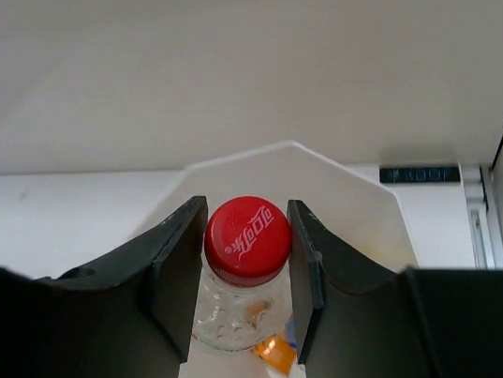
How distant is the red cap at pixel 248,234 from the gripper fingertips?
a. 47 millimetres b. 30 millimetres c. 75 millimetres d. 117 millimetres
b

